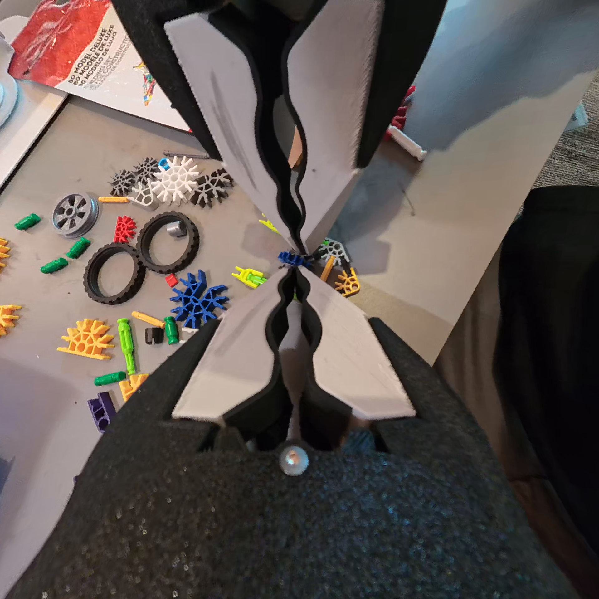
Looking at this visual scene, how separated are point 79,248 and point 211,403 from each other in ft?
0.642

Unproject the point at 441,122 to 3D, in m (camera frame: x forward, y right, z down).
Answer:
(0.161, 0.091, -0.114)

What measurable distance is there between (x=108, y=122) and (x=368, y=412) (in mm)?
299

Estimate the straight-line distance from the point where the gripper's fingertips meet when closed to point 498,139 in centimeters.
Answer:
14.5

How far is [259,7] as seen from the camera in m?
0.080

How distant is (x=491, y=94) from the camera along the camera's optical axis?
0.522 feet

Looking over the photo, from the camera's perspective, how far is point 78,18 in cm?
23.6

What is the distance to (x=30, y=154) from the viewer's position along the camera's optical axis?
0.225 metres

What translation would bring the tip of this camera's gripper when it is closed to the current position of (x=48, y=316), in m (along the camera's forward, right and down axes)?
(0.031, -0.182, 0.028)

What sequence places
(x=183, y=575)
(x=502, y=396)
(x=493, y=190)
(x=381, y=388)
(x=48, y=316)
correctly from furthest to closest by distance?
1. (x=502, y=396)
2. (x=48, y=316)
3. (x=493, y=190)
4. (x=381, y=388)
5. (x=183, y=575)

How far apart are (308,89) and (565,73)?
0.631 ft

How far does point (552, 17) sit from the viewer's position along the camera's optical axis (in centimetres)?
16.3

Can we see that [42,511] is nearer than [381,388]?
No

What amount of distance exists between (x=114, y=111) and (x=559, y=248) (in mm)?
372

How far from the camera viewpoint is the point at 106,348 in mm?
168

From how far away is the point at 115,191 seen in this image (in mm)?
195

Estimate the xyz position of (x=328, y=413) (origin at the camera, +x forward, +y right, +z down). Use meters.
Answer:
(0.071, 0.008, 0.032)

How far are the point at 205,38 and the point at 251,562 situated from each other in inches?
4.88

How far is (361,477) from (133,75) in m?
0.319

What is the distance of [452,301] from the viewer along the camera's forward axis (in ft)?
0.451

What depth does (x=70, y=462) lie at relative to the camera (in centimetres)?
15.5

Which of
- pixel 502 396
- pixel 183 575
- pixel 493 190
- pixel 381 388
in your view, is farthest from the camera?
pixel 502 396

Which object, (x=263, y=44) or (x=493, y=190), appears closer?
(x=263, y=44)

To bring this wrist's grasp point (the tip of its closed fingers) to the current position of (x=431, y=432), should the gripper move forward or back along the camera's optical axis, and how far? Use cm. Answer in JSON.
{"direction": "back", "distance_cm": 9.2}

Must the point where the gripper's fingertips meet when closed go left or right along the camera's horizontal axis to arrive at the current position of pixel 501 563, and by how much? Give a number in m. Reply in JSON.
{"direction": "right", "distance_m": 0.031}

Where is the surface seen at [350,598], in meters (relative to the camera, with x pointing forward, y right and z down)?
(0.036, 0.007, 0.043)

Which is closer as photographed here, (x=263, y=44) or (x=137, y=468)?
(x=137, y=468)
